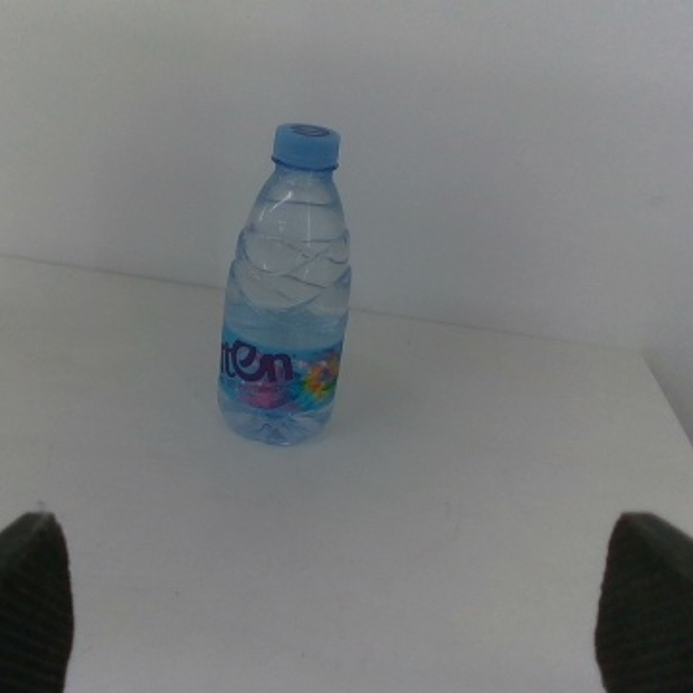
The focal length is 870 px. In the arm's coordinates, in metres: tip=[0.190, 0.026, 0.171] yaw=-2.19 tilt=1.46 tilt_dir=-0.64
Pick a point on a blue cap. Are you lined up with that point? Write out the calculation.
Blue cap: at (305, 143)
Spot straight below the gripper: below the image
Error right in the image ≈ 0.001 m
Error up in the image ≈ 0.307 m
Image right, in the arm's axes = (cos(yaw), sin(yaw)) = (cos(-2.19), sin(-2.19)) = (-0.580, -0.814)
Image up, in the arm's axes = (-sin(yaw), cos(yaw)) = (0.814, -0.580)
Move = error right × image right + error up × image up = 0.001 × (-0.580, -0.814) + 0.307 × (0.814, -0.580) = (0.249, -0.179) m
New position = tip + move = (0.190, 0.026) + (0.249, -0.179) = (0.439, -0.153) m
Distance to move = √(0.249² + (-0.179)²) = 0.307 m
Lined up (within 0.02 m)? 0.307 ≥ 0.02, so no
